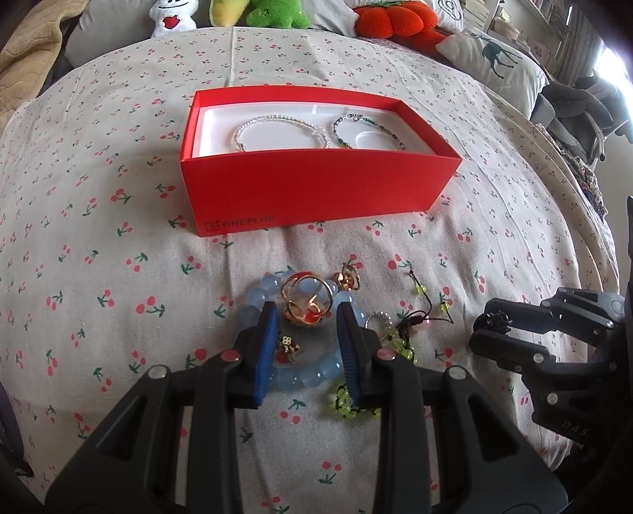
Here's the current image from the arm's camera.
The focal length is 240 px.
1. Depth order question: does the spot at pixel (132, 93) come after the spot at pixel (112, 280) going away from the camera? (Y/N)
Y
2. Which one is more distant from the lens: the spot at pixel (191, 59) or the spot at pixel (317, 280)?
spot at pixel (191, 59)
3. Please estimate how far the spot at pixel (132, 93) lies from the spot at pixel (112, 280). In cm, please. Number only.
27.8
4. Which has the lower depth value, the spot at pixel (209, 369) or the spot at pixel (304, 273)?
spot at pixel (209, 369)
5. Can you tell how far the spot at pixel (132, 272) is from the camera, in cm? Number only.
11.6
